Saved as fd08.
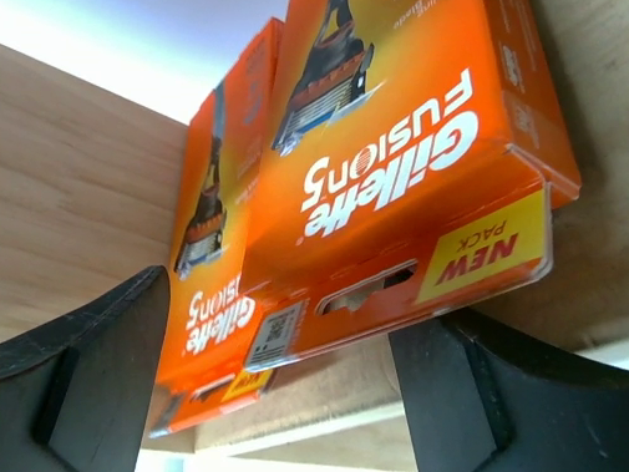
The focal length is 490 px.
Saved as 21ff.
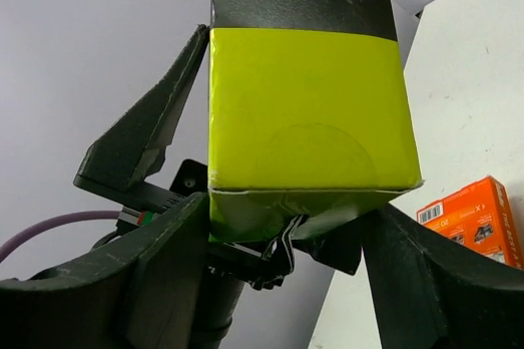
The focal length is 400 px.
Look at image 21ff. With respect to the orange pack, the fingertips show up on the left side of the frame.
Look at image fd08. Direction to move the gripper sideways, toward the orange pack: right.
